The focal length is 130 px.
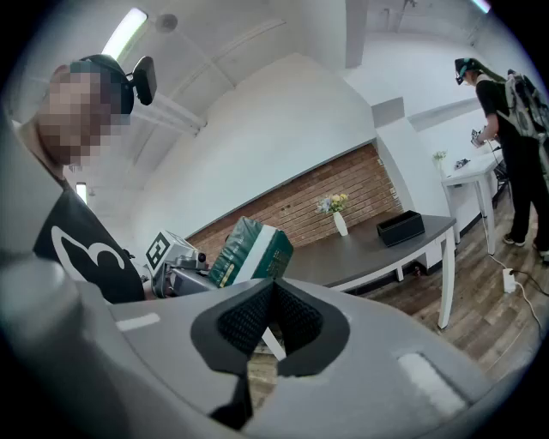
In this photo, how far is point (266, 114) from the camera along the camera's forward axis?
3.800 ft

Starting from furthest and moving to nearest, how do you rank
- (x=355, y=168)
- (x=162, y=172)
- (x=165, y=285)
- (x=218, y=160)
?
(x=162, y=172)
(x=218, y=160)
(x=355, y=168)
(x=165, y=285)

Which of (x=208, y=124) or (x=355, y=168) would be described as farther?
(x=208, y=124)

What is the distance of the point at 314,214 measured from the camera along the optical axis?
1.229m

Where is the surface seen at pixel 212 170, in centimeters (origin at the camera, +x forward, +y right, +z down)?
(139.2, -74.5, -55.0)

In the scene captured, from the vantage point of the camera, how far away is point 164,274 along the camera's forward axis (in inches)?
5.57

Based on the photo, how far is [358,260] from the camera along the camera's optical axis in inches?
20.64

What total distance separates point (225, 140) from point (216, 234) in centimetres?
116.7

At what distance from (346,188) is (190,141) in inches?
81.85

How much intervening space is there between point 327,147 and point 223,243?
156.9 cm

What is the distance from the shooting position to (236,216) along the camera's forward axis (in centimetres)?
147.4

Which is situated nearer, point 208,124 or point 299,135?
point 299,135

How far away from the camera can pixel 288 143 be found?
1118 millimetres

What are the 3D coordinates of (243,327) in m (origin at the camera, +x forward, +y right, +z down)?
(0.065, -0.020, 0.069)

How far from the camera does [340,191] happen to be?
44.76 inches

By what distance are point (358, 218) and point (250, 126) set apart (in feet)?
4.778

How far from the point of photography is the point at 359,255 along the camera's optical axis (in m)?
0.563
